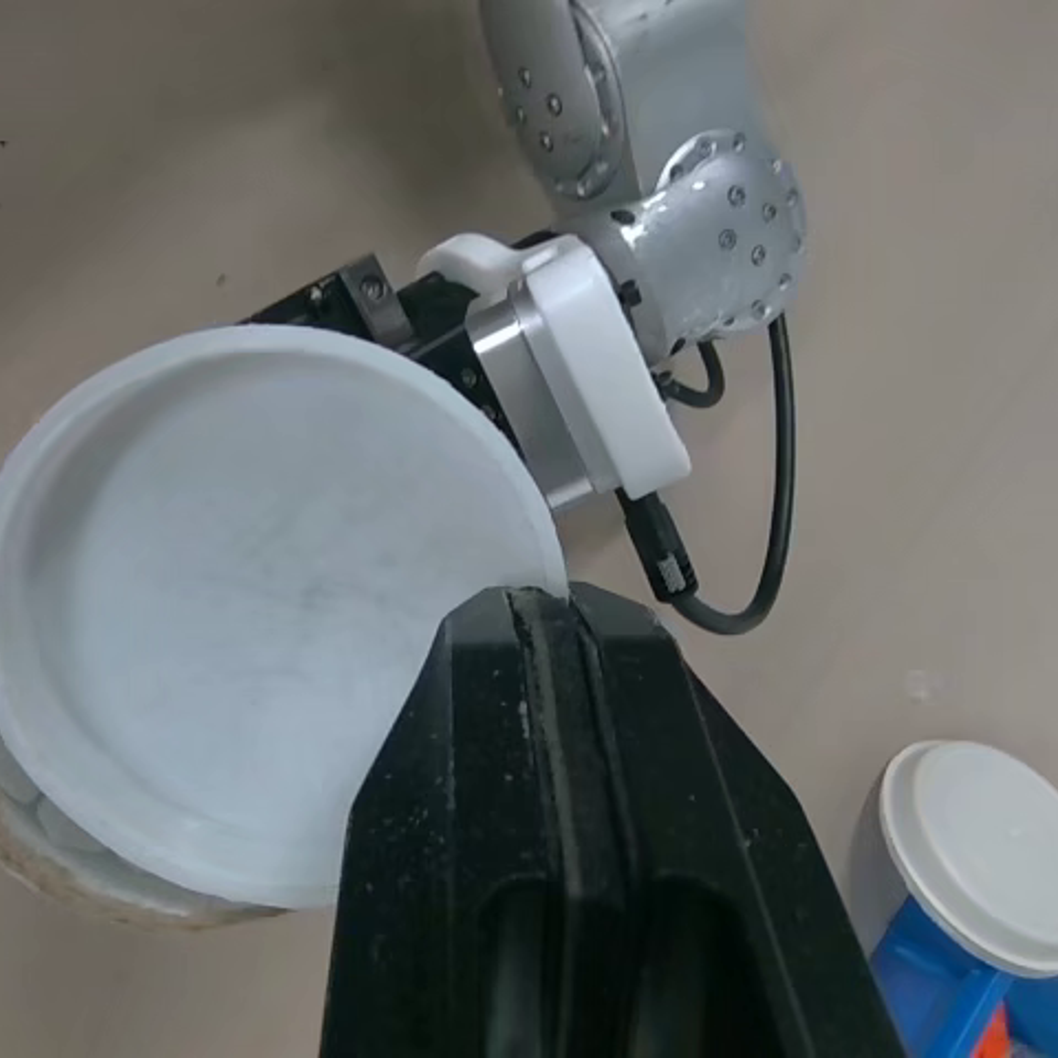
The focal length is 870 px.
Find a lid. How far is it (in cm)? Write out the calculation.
Position in the image: (230, 541)
Endpoints: (68, 814), (409, 362)
Span in the image = √((409 - 68)² + (814 - 362)²) = 566 px
Actual span ≈ 6.2 cm
Distance = focal length · actual span / span in the image = 870 · 6.2 / 566 = 9.5 cm
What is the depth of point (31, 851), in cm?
9.9
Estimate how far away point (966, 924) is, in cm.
35.3
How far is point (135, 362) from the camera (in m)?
0.091
